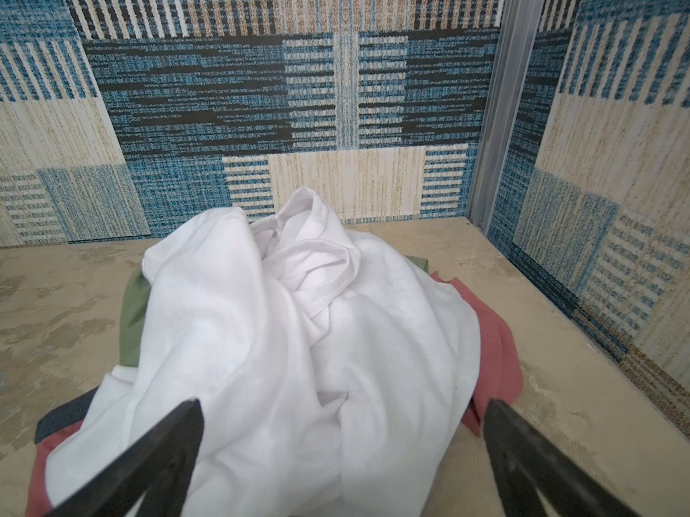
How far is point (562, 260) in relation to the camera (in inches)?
14.44

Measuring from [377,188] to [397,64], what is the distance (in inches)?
6.68

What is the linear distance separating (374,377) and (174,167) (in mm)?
448

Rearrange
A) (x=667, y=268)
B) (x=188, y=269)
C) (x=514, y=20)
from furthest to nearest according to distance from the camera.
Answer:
(x=514, y=20), (x=667, y=268), (x=188, y=269)

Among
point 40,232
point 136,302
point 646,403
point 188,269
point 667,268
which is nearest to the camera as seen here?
point 188,269

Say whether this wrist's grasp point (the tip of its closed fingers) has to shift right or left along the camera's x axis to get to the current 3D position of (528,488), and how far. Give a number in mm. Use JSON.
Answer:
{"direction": "right", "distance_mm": 52}

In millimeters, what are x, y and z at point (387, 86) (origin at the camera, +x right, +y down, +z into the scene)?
(62, -237, 425)

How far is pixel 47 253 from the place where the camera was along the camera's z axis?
0.429 meters

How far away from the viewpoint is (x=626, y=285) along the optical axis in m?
0.293

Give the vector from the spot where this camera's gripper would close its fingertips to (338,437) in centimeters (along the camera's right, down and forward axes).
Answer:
(-0.1, 3.1, 4.5)

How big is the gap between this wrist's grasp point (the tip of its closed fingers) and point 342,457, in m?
0.053

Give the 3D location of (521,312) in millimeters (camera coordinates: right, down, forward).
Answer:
(186, 53, 309)

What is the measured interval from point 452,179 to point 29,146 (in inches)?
25.40

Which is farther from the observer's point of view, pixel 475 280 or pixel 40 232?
pixel 40 232

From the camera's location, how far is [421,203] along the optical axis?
1.702 feet

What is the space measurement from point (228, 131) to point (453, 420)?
44.1 cm

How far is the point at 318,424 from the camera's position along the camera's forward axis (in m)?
0.141

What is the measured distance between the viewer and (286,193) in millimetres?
486

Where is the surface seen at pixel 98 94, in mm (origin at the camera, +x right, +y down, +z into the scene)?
(-337, -210, 392)

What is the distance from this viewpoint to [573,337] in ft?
0.921

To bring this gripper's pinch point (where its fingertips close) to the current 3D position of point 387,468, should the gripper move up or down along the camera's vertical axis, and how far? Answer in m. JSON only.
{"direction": "down", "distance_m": 0.041}

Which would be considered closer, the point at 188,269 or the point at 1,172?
the point at 188,269

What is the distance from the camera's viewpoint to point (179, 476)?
3.31 inches

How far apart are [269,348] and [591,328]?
1.218 feet

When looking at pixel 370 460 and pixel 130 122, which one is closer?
pixel 370 460

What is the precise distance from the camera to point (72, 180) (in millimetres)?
438

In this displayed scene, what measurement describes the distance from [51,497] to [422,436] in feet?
0.614
